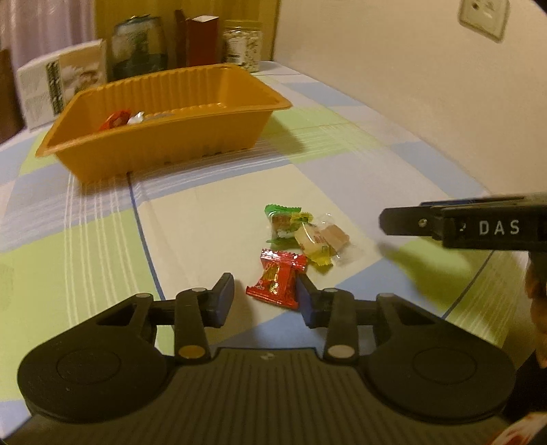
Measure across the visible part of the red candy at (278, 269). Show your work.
Real size ≈ 3.5 cm
Endpoints: (271, 303), (282, 251)
Size in pixels = √((282 − 271)² + (303 − 251)²) = 53 px
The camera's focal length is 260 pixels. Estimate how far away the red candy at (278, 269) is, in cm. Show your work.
Depth = focal length × real size / size in pixels = 260 × 3.5 / 53 = 17.2 cm
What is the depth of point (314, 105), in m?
0.44
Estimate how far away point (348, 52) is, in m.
0.47
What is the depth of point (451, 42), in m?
0.27
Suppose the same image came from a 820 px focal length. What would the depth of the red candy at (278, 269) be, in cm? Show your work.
Depth = focal length × real size / size in pixels = 820 × 3.5 / 53 = 54.2 cm
